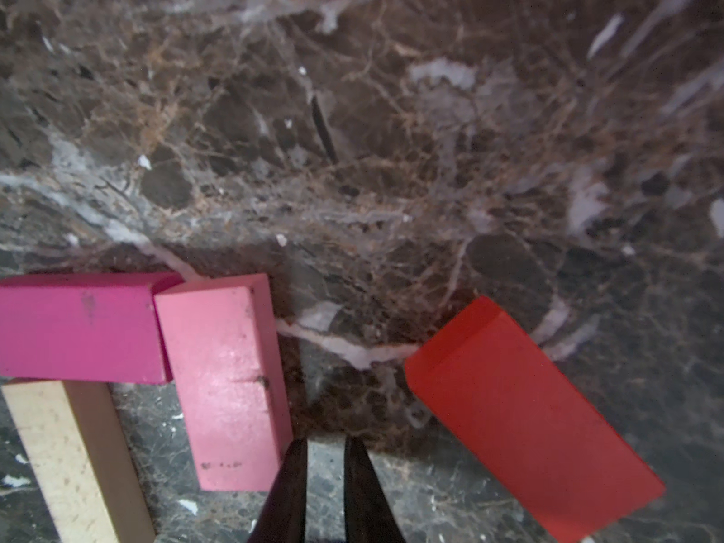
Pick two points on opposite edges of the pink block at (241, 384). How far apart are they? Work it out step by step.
Actual size ≈ 3.1 cm
Opposite edges: (177, 394), (283, 378)
Size in the image = √((283 − 177)² + (394 − 378)²) = 107 px
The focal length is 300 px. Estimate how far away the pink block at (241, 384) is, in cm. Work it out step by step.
Depth = focal length × actual size ÷ size in the image = 300 × 3.1 ÷ 107 = 8.7 cm
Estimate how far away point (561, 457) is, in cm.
7.8
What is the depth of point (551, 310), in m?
0.08
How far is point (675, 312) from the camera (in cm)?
8.0
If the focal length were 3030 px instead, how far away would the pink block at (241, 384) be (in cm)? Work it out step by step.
Depth = focal length × actual size ÷ size in the image = 3030 × 3.1 ÷ 107 = 87.8 cm
